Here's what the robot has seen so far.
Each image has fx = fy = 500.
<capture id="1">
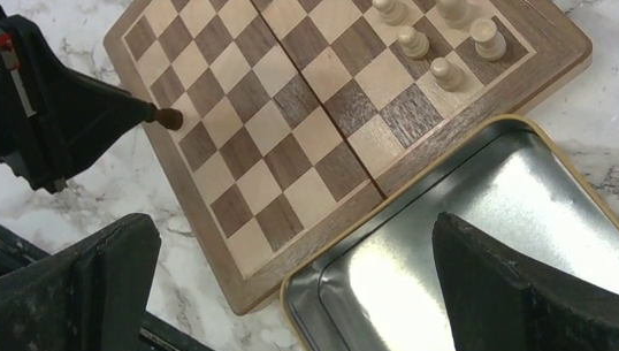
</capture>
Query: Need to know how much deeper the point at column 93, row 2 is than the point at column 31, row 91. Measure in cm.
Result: 24.2
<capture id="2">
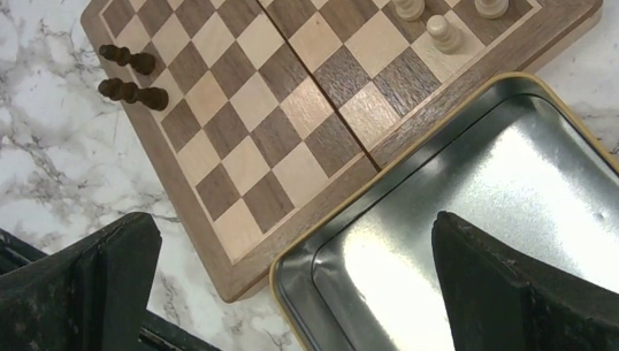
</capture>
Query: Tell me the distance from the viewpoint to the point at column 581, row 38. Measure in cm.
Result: 26.5
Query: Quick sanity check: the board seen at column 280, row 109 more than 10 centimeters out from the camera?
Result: yep
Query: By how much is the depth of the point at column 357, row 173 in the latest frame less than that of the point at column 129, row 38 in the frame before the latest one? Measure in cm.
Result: 14.5
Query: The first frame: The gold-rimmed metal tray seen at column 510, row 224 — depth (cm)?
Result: 29.6
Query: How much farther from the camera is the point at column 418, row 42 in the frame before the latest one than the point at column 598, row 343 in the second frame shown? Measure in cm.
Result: 23.4
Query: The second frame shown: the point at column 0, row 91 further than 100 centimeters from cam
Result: nope
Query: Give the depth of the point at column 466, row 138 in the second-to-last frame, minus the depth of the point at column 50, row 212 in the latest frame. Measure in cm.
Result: -22.0
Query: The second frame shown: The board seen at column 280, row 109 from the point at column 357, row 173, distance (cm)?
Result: 6.9
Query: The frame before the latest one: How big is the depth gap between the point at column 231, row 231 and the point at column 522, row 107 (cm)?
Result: 8.9
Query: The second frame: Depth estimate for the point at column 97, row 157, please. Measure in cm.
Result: 45.1
